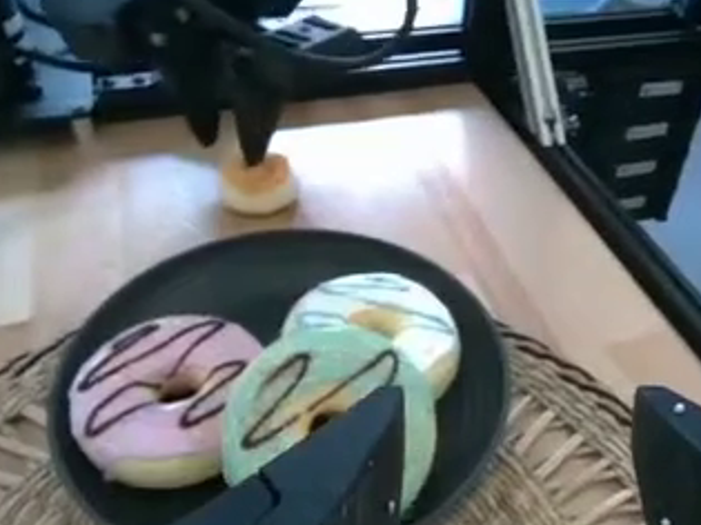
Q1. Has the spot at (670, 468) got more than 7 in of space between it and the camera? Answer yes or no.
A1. No.

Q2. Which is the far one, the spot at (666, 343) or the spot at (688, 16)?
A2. spot at (688, 16)

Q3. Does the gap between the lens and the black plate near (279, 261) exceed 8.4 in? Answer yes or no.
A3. Yes.

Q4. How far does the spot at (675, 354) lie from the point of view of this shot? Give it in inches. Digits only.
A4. 14.4

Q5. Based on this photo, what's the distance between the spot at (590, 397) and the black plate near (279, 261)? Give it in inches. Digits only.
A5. 7.0

